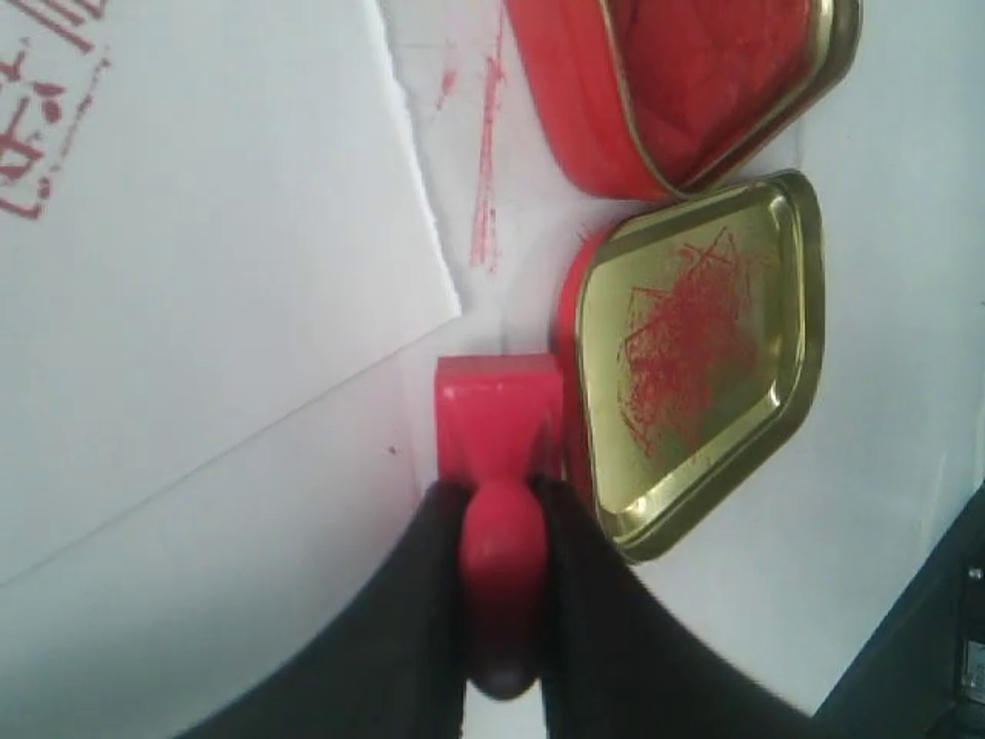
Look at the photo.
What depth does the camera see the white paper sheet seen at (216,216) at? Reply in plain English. I'd estimate 10.8 cm.
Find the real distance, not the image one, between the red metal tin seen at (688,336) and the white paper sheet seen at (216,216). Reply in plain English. Close to 13.7 cm.
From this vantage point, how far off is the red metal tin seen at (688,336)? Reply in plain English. 20.8 cm from the camera.
